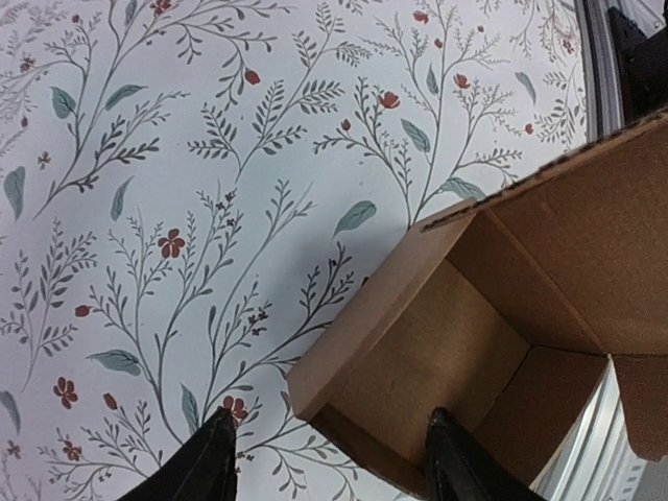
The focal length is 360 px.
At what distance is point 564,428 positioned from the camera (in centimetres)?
12.3

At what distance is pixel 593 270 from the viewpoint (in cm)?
10.2

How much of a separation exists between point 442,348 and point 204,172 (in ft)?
0.505

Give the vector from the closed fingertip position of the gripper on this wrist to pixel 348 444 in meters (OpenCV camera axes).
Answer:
(0.006, 0.027, 0.035)

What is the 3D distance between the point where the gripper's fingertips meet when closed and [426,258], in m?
0.065

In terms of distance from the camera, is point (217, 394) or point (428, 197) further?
point (428, 197)

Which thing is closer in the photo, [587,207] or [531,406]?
[587,207]

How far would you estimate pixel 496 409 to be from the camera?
172mm

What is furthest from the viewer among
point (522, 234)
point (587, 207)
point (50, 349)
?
point (50, 349)

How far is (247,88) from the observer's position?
18.2 centimetres

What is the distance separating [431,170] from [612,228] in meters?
0.117

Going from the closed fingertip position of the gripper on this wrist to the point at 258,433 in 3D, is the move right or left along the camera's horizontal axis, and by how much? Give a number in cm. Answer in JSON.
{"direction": "left", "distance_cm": 3.7}

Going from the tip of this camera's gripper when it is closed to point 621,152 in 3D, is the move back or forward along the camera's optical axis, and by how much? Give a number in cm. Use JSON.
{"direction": "back", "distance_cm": 2.8}

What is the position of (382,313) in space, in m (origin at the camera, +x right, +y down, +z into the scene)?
(0.017, 0.023, 0.117)

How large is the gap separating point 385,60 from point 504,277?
0.475ft

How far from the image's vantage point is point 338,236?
17.8 cm

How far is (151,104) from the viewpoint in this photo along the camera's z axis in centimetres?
17.2

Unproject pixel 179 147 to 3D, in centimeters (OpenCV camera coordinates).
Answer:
(-8.0, -5.2, 17.2)

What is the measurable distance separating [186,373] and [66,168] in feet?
0.435

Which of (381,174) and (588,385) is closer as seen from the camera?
(588,385)

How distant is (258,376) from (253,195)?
8.9cm

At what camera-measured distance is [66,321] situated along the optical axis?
0.150 metres

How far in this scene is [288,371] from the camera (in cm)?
16.6

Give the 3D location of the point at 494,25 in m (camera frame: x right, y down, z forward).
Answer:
(0.126, -0.170, 0.219)

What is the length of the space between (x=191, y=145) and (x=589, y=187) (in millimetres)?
176

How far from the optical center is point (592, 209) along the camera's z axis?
3.34 inches

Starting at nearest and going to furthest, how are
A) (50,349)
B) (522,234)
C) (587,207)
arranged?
(587,207)
(522,234)
(50,349)
